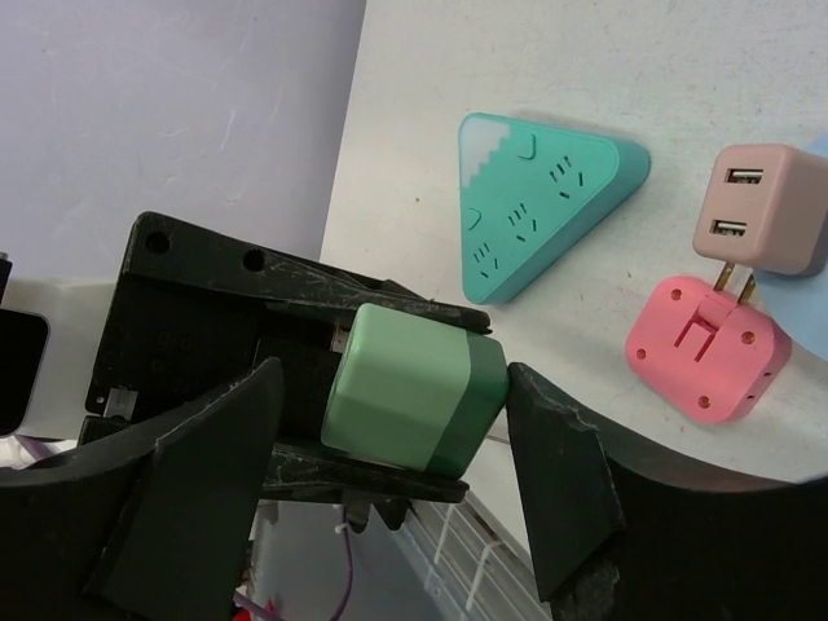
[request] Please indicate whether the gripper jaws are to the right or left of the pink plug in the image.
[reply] left
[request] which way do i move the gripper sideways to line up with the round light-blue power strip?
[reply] right
